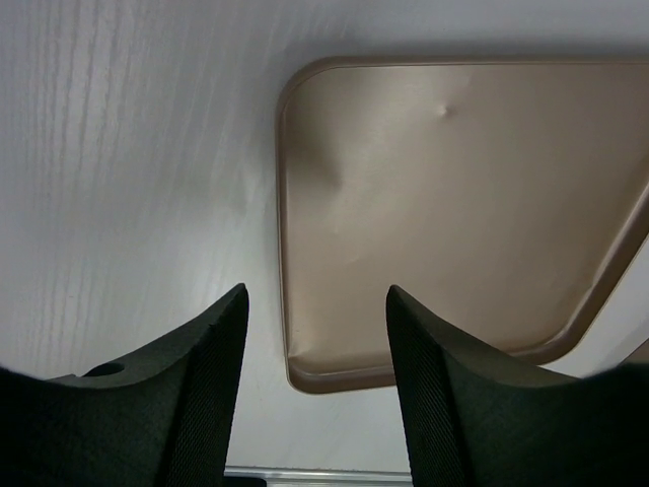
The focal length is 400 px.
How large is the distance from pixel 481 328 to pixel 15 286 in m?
0.25

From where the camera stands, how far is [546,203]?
0.637ft

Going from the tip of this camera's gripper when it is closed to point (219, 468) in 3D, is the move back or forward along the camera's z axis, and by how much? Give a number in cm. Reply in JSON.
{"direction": "back", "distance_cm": 4.4}

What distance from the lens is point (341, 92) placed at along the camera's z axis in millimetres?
147

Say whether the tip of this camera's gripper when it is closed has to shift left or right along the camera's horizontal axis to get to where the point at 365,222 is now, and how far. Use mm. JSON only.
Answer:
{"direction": "right", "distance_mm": 22}

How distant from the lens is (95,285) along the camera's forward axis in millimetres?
180

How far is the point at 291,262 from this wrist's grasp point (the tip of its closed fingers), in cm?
4.4

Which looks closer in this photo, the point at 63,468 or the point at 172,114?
the point at 63,468

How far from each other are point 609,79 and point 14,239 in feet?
0.82

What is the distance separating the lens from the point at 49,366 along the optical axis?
0.672 feet

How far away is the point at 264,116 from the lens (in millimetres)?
147

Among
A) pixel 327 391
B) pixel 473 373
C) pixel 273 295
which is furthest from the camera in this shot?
pixel 327 391

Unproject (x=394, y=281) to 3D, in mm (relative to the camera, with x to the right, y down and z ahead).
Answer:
(37, 19, 209)

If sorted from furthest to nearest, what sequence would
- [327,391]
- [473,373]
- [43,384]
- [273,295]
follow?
[327,391] → [273,295] → [473,373] → [43,384]

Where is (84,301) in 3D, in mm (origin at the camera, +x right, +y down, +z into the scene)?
(-112, 26, 184)

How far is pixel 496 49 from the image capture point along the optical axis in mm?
146

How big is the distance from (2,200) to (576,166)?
0.24m

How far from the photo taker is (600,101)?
0.544 feet

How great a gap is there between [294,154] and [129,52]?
0.07 m

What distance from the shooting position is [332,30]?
0.440 feet

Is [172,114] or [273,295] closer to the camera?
[172,114]

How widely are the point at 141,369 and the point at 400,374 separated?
79 millimetres

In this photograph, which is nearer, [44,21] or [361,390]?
[44,21]

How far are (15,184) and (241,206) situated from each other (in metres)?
0.08

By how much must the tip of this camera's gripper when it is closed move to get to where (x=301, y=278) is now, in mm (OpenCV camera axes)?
(-8, -2, 48)

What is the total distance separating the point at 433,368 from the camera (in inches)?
3.48

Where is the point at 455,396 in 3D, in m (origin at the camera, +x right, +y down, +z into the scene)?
(0.024, 0.028, 0.074)
